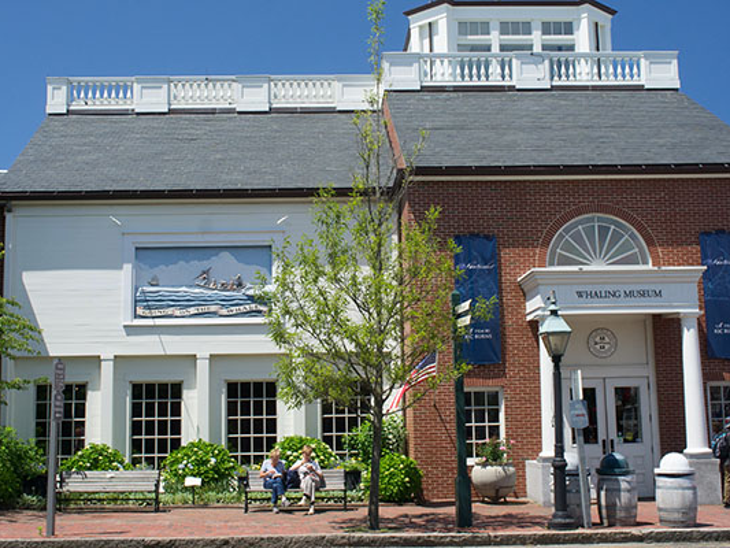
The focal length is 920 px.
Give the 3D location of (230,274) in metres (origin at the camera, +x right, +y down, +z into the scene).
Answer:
(-2.75, 0.01, 18.90)

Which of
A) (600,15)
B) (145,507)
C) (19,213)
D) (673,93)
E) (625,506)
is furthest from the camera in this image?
(600,15)

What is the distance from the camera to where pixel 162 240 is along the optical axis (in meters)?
19.0

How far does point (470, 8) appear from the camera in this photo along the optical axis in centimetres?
3068

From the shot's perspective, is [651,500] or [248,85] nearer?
[651,500]

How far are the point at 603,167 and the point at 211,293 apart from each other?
816 cm

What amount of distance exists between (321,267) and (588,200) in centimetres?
664

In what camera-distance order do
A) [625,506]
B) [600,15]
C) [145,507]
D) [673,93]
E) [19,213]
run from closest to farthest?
[625,506] → [145,507] → [19,213] → [673,93] → [600,15]

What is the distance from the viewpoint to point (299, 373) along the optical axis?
551 inches

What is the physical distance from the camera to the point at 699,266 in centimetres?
1726

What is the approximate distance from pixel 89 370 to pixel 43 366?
0.94 meters

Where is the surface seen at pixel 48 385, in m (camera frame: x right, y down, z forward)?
(-6.43, 2.27, 18.72)

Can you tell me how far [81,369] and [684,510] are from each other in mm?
11846

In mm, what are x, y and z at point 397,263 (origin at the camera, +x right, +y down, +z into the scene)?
(496, -155, 13933)

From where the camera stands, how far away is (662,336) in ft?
57.3

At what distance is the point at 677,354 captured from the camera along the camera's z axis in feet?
57.3

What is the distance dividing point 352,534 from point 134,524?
3.67 meters

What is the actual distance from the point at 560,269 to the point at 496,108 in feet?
21.1

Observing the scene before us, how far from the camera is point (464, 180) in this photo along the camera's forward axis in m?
17.7

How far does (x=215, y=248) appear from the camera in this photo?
1906 cm

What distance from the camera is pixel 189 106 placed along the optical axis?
2394 centimetres

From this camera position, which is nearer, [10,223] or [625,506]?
[625,506]

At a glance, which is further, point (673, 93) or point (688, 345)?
point (673, 93)
